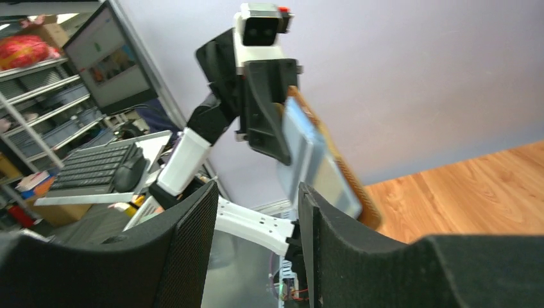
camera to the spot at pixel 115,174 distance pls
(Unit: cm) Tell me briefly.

Relative to the camera, the spot at pixel 115,174 sits at a depth of 60.4 centimeters.

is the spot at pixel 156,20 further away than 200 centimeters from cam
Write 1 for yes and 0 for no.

0

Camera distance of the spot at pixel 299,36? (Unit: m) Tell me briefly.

From the viewpoint of this photo, the spot at pixel 299,36 is 0.673 meters away.

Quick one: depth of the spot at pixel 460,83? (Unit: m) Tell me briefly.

The range from the camera to the spot at pixel 460,83 is 0.699 meters.

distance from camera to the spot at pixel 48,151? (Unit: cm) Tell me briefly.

Seen from the camera, the spot at pixel 48,151 lies at a depth of 363.6 centimeters.

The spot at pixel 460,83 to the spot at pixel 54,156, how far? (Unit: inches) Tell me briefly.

distance from the spot at pixel 460,83 to the spot at pixel 54,156 is roughly 178.3 inches

